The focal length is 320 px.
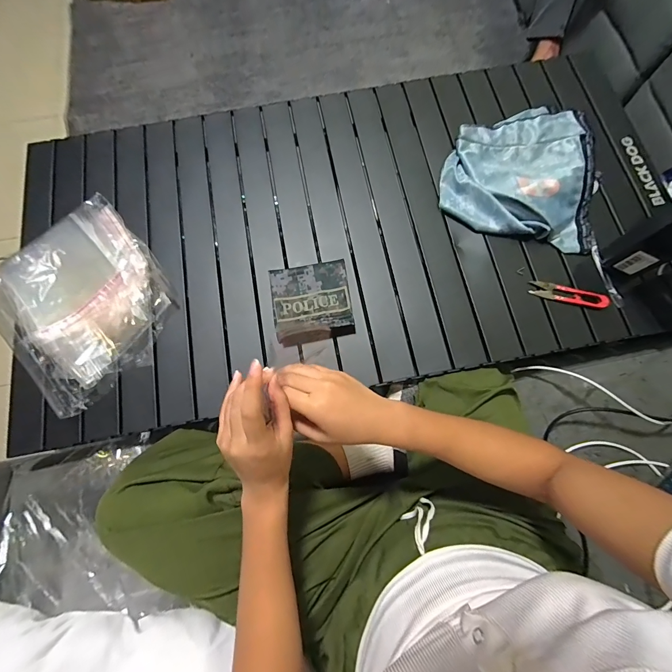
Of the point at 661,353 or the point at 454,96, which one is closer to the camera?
the point at 661,353

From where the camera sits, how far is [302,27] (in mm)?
1317

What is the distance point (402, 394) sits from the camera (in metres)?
0.53

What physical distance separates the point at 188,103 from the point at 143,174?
852 millimetres

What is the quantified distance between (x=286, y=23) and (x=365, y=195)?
4.188 feet

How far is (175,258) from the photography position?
56.8cm

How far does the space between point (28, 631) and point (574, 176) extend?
974 millimetres

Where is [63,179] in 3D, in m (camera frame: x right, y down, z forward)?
(-0.522, -0.300, 0.618)

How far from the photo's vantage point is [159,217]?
0.59 metres

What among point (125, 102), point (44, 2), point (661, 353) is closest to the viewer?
point (661, 353)

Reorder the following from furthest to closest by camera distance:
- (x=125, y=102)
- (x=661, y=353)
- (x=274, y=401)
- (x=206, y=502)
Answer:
(x=125, y=102), (x=661, y=353), (x=206, y=502), (x=274, y=401)

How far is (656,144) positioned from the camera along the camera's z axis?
0.87m

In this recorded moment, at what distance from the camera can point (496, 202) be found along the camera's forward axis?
0.55 m

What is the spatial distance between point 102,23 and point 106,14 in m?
0.09

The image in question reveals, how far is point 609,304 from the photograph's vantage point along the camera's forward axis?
523 mm

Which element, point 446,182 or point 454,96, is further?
point 454,96

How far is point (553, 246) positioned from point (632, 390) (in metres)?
0.27

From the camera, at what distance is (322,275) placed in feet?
1.76

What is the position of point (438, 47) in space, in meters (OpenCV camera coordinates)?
(0.410, -1.160, 1.300)

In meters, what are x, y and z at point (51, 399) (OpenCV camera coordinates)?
(-0.434, 0.096, 0.493)

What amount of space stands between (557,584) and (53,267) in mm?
781

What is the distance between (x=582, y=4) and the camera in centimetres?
100.1

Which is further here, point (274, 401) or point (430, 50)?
point (430, 50)
